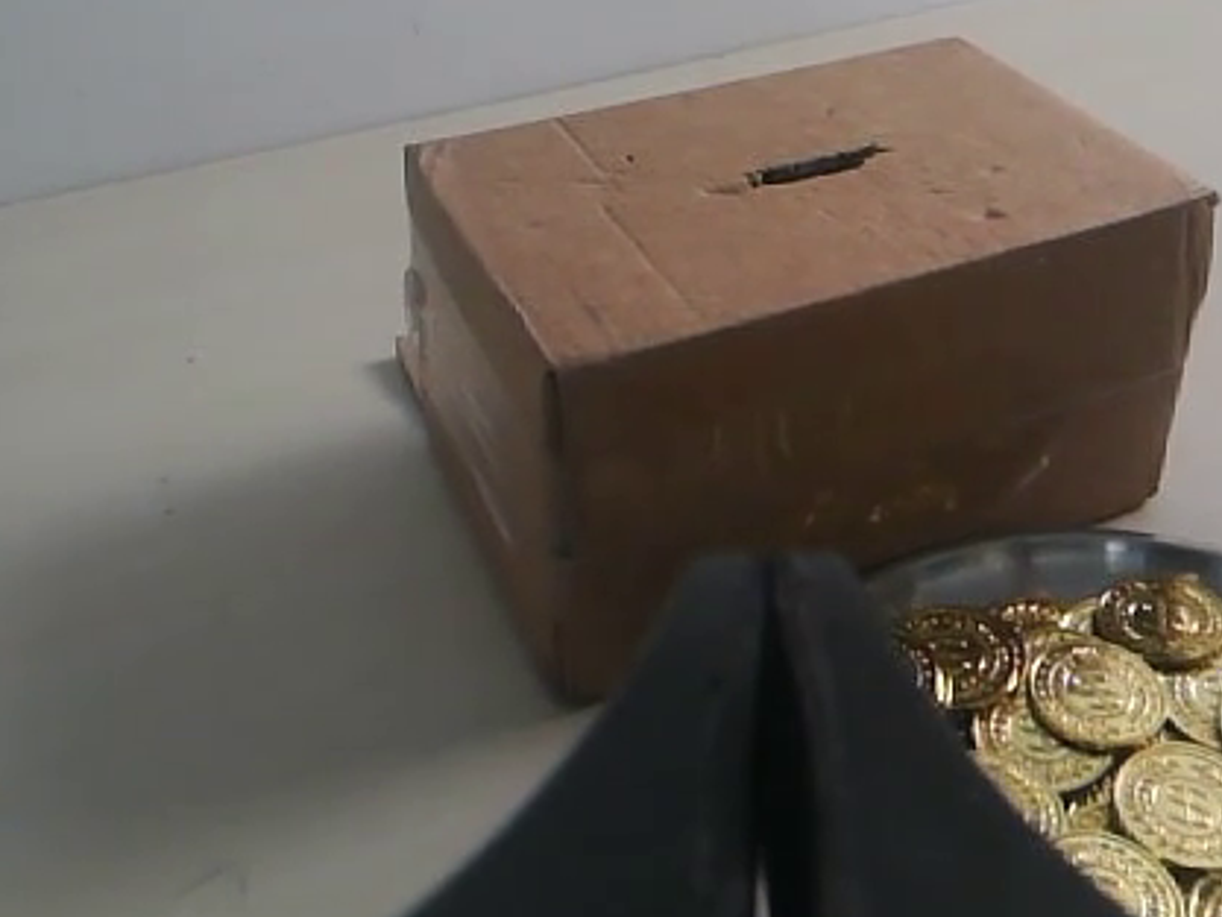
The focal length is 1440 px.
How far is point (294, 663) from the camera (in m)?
0.385
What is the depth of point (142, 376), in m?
0.500
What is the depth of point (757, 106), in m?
0.441
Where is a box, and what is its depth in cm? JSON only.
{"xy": [860, 309], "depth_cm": 35.0}
